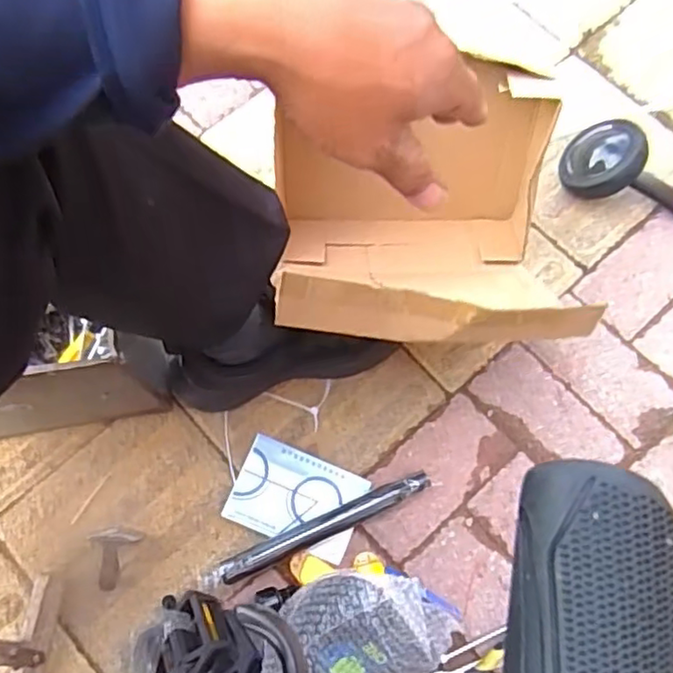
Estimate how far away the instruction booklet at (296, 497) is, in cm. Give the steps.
Edges: (232, 484), (351, 536)
Physical size: about 14.7 cm
Size in pixels = sqrt((351 - 232)^2 + (536 - 484)^2) = 130 px
Focal length: about 630 px
Distance = focal length * physical size / size in pixels = 630 * 14.7 / 130 = 71.2 cm
